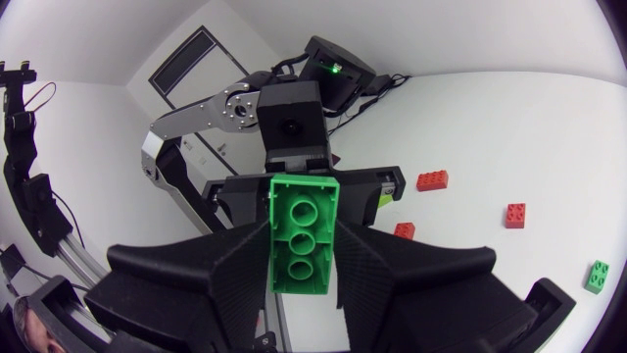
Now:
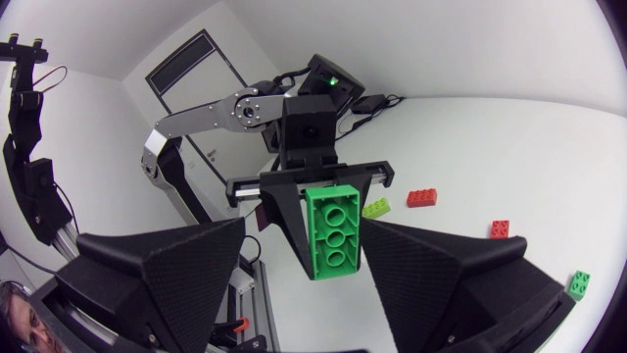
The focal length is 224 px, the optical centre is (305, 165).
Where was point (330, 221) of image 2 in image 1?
moved
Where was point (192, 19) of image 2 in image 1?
[189, 17]
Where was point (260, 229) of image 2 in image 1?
hidden
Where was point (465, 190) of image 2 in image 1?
[477, 171]
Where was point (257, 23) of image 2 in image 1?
[254, 14]
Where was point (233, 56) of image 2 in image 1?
[234, 49]
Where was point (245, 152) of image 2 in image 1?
[255, 143]
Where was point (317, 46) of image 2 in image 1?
[317, 31]
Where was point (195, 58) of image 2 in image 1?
[196, 55]
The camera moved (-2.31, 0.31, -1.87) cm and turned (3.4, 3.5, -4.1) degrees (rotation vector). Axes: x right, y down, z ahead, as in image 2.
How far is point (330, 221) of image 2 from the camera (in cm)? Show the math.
In image 1: it moved, so can't triangulate
Estimated depth ≈ 14.0 cm
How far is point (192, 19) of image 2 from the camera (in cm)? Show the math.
In image 1: (189, 17)
Lens distortion: too large to triangulate
Estimated depth ≈ 229.2 cm
